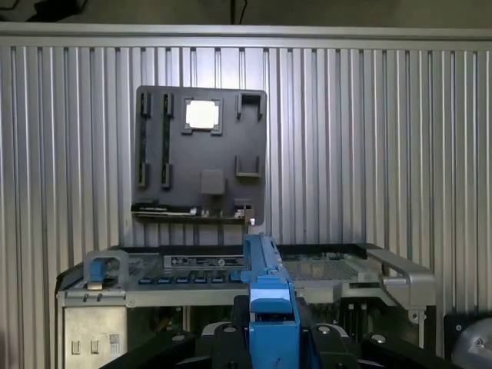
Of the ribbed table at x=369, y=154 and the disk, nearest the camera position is the disk.
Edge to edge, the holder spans 19.8 centimetres.
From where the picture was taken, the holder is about 47.9 centimetres away.
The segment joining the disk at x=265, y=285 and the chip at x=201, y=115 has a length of 37.8 centimetres.
